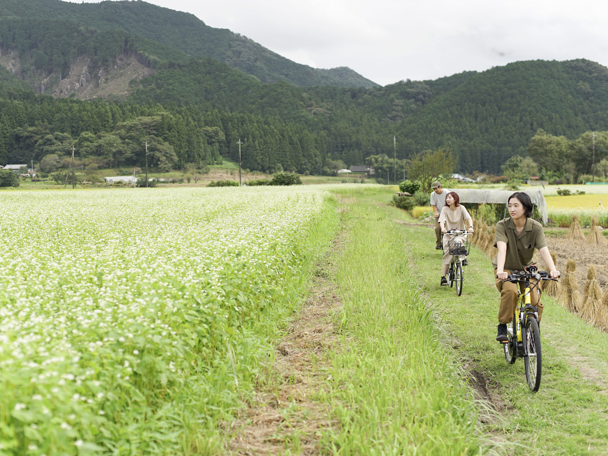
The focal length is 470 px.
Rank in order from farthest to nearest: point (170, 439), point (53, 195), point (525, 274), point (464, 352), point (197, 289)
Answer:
point (53, 195)
point (464, 352)
point (525, 274)
point (197, 289)
point (170, 439)

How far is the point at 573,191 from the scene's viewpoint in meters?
45.1

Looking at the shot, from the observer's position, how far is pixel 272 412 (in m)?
4.10

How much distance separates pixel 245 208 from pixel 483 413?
13.7 meters

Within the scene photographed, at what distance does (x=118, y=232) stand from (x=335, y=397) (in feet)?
25.0

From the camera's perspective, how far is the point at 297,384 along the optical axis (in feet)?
15.4

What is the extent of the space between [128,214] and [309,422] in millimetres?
12649

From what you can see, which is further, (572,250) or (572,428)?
(572,250)

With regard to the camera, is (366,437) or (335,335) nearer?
(366,437)

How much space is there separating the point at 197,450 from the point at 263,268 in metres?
3.26

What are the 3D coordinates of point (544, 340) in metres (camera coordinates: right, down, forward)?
(3.18, 1.49, 6.29)

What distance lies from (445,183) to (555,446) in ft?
98.2

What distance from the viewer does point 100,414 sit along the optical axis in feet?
9.11

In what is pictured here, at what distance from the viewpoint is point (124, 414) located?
291 cm

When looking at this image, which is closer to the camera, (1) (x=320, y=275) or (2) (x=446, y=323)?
(2) (x=446, y=323)

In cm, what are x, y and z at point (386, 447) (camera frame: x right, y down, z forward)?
(59, 157, 337)

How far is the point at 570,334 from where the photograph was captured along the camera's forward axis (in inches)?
261

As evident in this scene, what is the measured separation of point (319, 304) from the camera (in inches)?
296

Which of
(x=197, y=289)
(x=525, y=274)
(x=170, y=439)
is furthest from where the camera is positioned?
(x=525, y=274)

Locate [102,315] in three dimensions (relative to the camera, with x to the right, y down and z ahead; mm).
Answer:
(-1538, 667, 3533)

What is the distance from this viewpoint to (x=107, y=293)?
3.81m

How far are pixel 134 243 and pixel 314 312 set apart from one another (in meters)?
3.26

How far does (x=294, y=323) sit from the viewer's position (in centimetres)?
661
